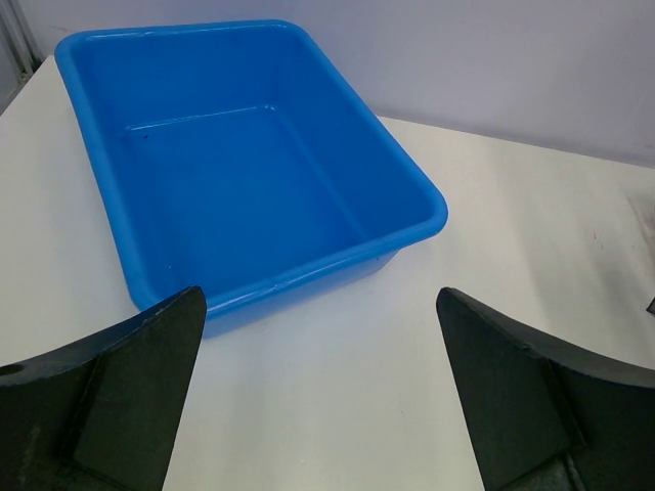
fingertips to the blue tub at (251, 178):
17 inches
